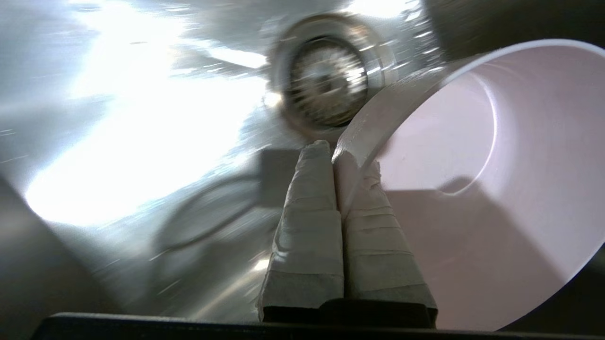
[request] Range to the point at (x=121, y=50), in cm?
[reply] I'd say 28.0 centimetres.
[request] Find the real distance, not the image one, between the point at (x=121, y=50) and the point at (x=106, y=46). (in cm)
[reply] roughly 1.2 centimetres
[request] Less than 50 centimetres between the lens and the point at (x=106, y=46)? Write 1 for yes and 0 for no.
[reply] 1
